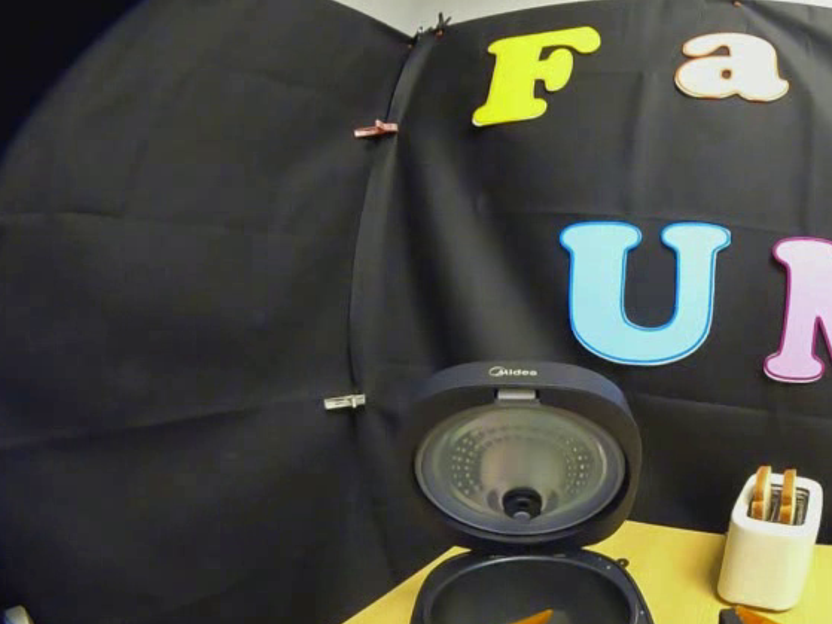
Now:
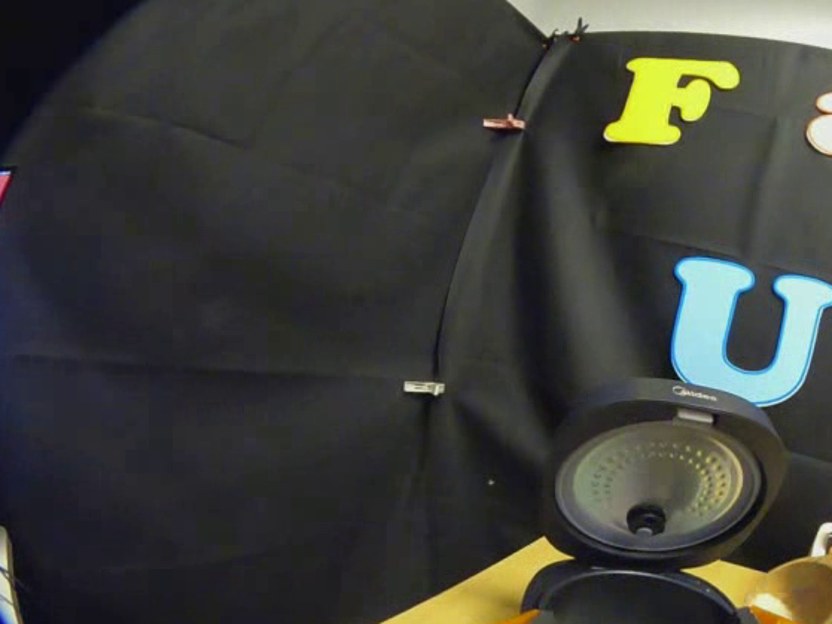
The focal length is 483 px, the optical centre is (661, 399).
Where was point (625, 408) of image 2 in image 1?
[447, 398]
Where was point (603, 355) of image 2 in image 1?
[506, 337]
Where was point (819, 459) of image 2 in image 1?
[742, 407]
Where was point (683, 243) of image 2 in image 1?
[565, 211]
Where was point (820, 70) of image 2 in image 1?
[685, 18]
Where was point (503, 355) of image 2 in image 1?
[414, 354]
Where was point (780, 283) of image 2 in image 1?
[669, 234]
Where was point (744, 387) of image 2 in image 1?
[648, 345]
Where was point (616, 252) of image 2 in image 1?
[502, 233]
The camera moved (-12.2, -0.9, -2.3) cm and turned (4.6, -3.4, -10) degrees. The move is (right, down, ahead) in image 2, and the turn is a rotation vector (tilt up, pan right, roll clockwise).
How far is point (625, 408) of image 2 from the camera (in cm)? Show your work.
Same point in image 1: (447, 398)
Lens distortion: too large to triangulate
Depth by eye: about 40.3 cm
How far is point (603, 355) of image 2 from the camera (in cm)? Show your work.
Same point in image 1: (506, 337)
Lens distortion: too large to triangulate
Depth by eye: about 103.6 cm
